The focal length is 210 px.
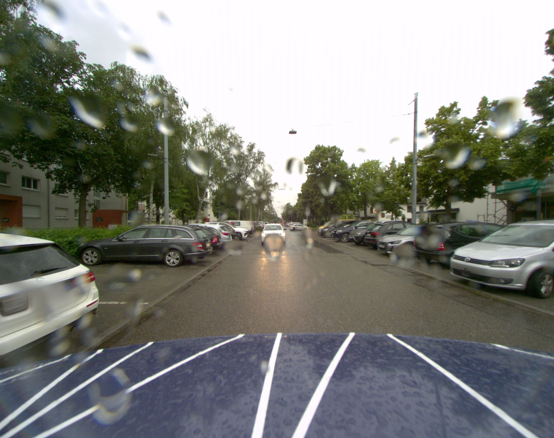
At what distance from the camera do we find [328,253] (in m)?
11.6

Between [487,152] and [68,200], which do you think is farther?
[68,200]

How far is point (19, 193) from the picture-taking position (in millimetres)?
19745

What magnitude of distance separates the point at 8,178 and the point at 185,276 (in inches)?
944

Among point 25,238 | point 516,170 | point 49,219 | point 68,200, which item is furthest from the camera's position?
point 68,200

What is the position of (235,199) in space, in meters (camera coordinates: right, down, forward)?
(-7.03, -3.33, 36.95)

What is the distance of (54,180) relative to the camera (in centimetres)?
1956

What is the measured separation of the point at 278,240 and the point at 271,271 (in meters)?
7.29

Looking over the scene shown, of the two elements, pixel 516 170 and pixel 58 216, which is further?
pixel 58 216

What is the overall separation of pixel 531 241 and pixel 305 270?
6284 mm

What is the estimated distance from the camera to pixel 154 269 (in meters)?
7.69

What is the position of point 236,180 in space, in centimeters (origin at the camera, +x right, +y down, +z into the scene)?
(-654, -614, 3534)

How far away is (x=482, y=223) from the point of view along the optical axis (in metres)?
24.3

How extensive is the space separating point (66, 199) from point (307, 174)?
31.6m

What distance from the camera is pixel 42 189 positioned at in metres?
22.2

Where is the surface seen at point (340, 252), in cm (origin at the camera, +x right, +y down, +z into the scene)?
(362, 192, 1200)

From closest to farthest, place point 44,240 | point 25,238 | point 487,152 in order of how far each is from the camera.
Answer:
1. point 25,238
2. point 44,240
3. point 487,152

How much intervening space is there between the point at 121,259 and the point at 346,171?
91.2 ft

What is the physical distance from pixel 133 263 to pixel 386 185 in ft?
96.1

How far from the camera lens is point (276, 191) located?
47963 millimetres

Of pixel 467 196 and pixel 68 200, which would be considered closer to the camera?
pixel 467 196

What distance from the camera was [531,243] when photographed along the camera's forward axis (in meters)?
5.73

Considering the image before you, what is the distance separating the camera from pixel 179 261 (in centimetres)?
740
